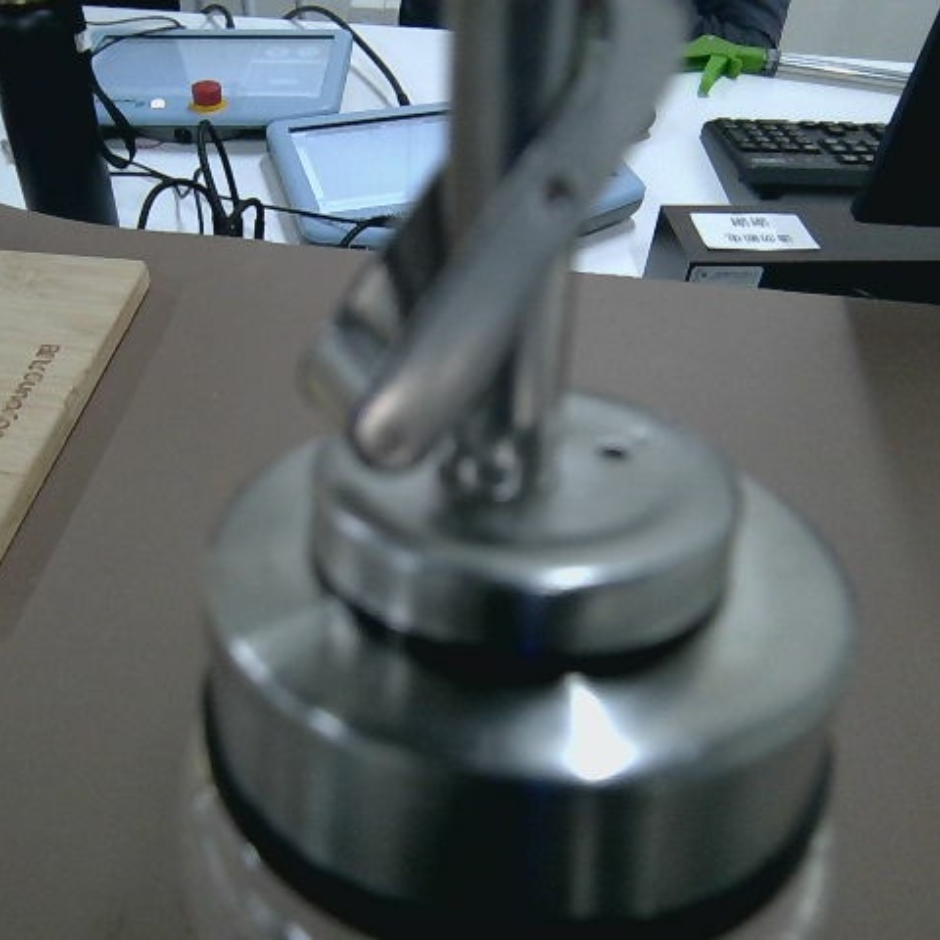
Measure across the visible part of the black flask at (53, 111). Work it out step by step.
Physical size ≈ 6.5 cm
Opposite edges: (5, 119), (92, 105)
Size in pixels = √((92 − 5)² + (119 − 105)²) = 88 px
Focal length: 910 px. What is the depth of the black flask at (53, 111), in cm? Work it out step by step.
Distance from the camera = focal length × physical size / size in pixels = 910 × 6.5 / 88 = 67.2 cm
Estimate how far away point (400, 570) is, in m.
0.165
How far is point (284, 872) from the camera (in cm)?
18.3
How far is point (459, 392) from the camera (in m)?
0.140
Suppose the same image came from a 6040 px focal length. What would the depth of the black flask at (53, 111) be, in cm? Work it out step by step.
Distance from the camera = focal length × physical size / size in pixels = 6040 × 6.5 / 88 = 446.1 cm
